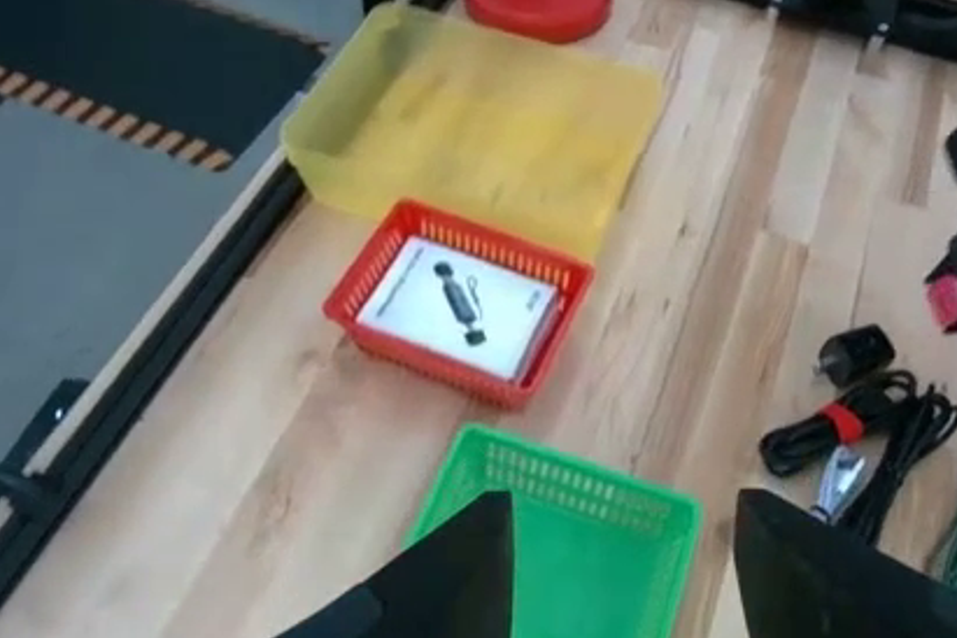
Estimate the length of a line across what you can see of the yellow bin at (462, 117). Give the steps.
Physical size ≈ 26.3 cm
Edges: (314, 92), (629, 174)
Apparent size = √((629 - 314)² + (174 - 92)²) = 325 px
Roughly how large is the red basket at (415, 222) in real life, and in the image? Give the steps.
Physical size ≈ 15.1 cm
Edges: (358, 259), (560, 342)
Apparent size = √((560 - 358)² + (342 - 259)²) = 218 px
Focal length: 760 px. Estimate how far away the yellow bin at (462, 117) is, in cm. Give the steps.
Distance = focal length · physical size / apparent size = 760 · 26.3 / 325 = 61.5 cm
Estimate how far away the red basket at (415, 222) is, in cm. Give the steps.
Distance = focal length · physical size / apparent size = 760 · 15.1 / 218 = 52.6 cm
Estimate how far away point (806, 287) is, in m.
0.60
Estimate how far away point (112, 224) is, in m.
1.58
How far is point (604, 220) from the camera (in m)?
0.61
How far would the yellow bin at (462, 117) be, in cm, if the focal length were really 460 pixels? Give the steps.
Distance = focal length · physical size / apparent size = 460 · 26.3 / 325 = 37.2 cm
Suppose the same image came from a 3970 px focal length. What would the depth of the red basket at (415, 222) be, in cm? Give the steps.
Distance = focal length · physical size / apparent size = 3970 · 15.1 / 218 = 275.0 cm
